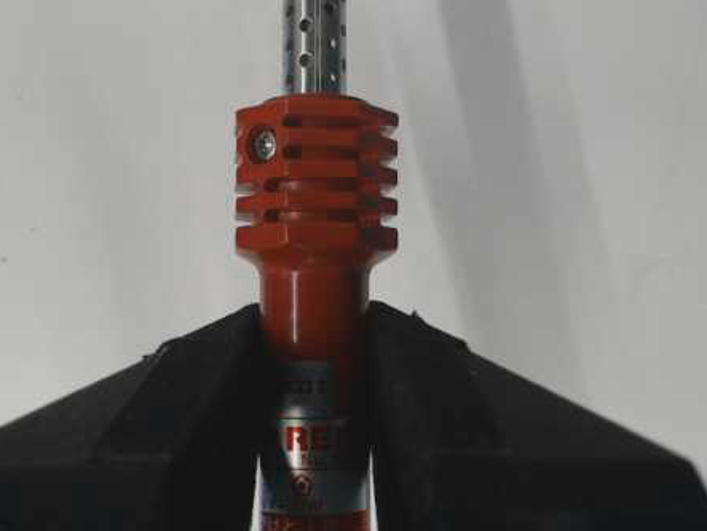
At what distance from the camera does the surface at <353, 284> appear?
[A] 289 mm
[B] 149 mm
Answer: B
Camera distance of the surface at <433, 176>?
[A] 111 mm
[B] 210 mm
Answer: B
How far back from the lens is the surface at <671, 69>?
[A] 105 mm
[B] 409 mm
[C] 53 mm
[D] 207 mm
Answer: D
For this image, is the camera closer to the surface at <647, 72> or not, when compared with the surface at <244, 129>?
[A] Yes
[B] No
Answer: B
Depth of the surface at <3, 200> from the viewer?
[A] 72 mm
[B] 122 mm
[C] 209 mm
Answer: C
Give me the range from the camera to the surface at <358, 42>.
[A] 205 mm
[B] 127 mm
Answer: A
